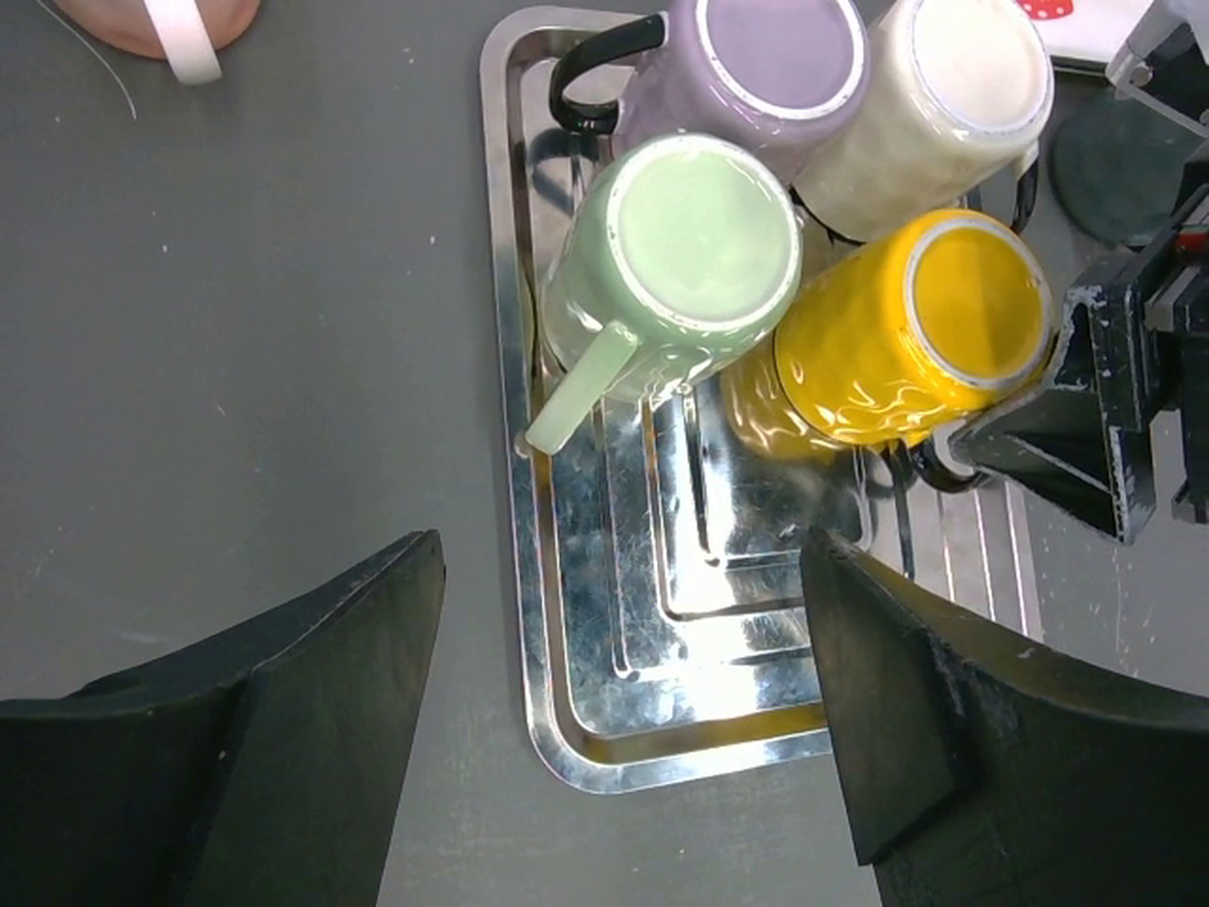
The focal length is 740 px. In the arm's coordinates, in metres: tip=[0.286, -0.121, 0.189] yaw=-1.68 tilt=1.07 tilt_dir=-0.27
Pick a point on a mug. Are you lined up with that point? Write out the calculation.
Mug: at (673, 274)
Spot straight below the gripper: (513, 571)
Offset right in the image ≈ 0.040 m
Offset up in the image ≈ 0.097 m
Image right, in the arm's axes = (cos(yaw), sin(yaw)) = (cos(-1.68), sin(-1.68)) = (-0.109, -0.994)
Image up, in the arm's axes = (-sin(yaw), cos(yaw)) = (0.994, -0.109)
Move = offset right × image right + offset up × image up = 0.040 × (-0.109, -0.994) + 0.097 × (0.994, -0.109) = (0.092, -0.050) m
Target = tip + move = (0.286, -0.121) + (0.092, -0.050) = (0.378, -0.171) m
Length of the move = √(0.092² + (-0.050)²) = 0.105 m
Lined up (within 0.02 m)? 0.105 ≥ 0.02, so no
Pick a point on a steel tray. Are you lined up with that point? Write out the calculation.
Steel tray: at (669, 666)
Spot straight below the gripper: (513, 571)
Offset right in the image ≈ 0.071 m
Offset up in the image ≈ -0.041 m
Image right, in the arm's axes = (cos(yaw), sin(yaw)) = (cos(-1.68), sin(-1.68)) = (-0.109, -0.994)
Image up, in the arm's axes = (-sin(yaw), cos(yaw)) = (0.994, -0.109)
Move = offset right × image right + offset up × image up = 0.071 × (-0.109, -0.994) + (-0.041) × (0.994, -0.109) = (-0.048, -0.066) m
Target = tip + move = (0.286, -0.121) + (-0.048, -0.066) = (0.238, -0.187) m
Length of the move = √((-0.048)² + (-0.066)²) = 0.082 m
Lined up (within 0.02 m)? 0.082 ≥ 0.02, so no
